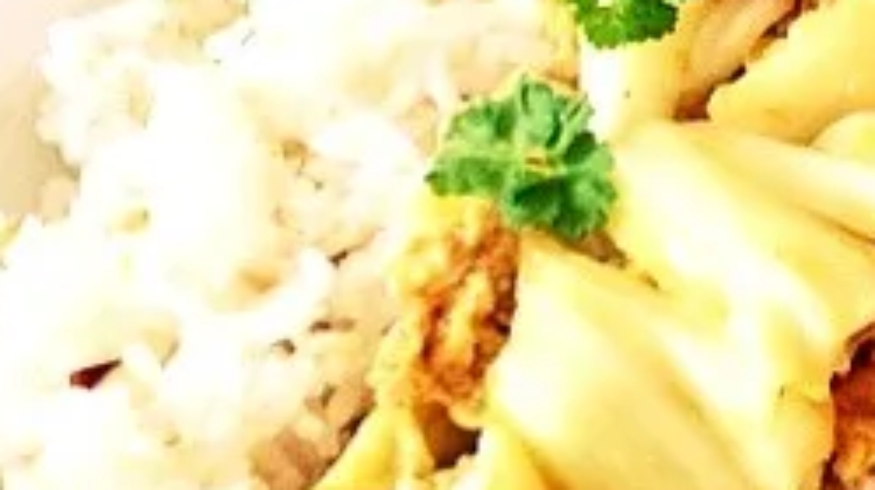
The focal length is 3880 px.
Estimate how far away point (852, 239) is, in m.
0.487
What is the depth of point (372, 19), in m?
0.530
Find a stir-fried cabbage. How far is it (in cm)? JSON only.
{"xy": [715, 320], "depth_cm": 48.1}
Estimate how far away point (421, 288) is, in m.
0.488
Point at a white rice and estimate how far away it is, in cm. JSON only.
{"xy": [246, 218], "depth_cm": 51.1}
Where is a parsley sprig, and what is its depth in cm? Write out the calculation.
Position in the image: (530, 159)
Opposite edges: (446, 127), (614, 194)
Size in pixels = √((614 − 446)² + (194 − 127)²) = 181 px
Actual size ≈ 2.3 cm
Distance from the camera = focal length × actual size / size in pixels = 3880 × 2.3 / 181 = 49.3 cm
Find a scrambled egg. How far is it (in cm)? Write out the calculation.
Position in the image: (446, 306)
Opposite edges: (421, 407), (474, 201)
Size in pixels = √((474 − 421)² + (407 − 201)²) = 213 px
Actual size ≈ 2.7 cm
Distance from the camera = focal length × actual size / size in pixels = 3880 × 2.7 / 213 = 49.2 cm
